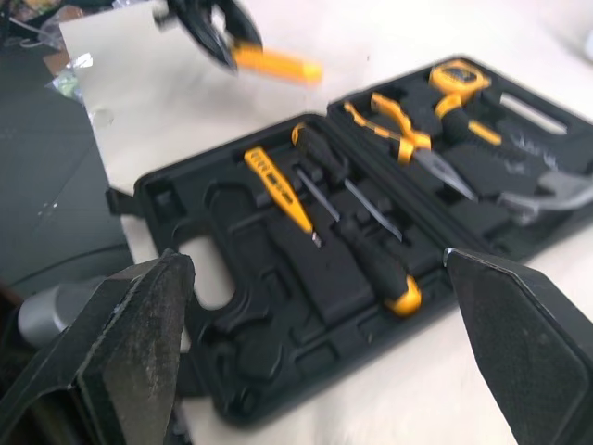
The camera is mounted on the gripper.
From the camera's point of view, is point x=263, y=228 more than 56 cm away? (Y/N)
N
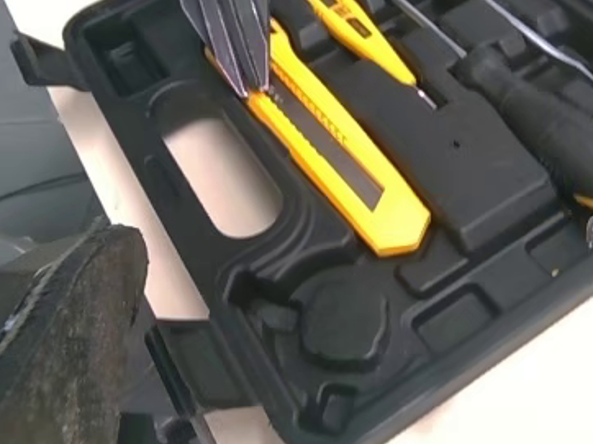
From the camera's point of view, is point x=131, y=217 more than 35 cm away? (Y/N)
N
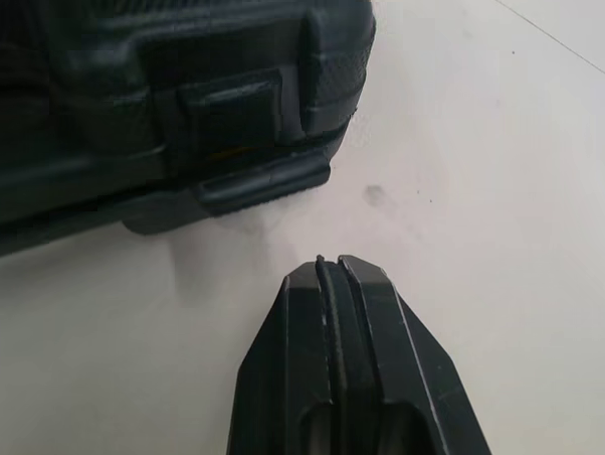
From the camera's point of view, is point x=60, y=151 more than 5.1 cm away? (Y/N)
Y
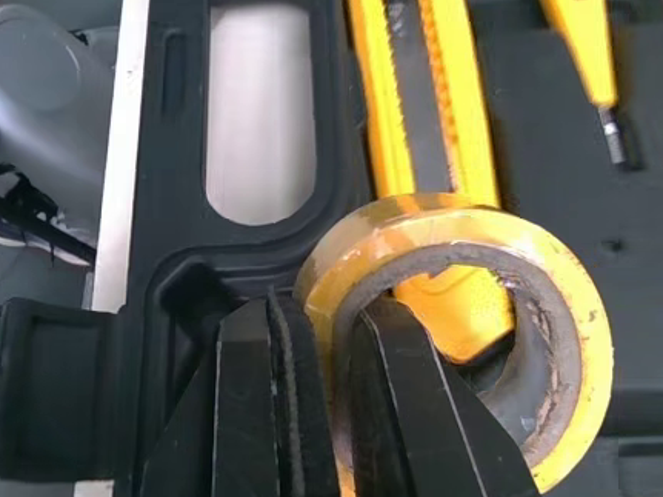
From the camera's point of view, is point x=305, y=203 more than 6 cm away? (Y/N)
Y
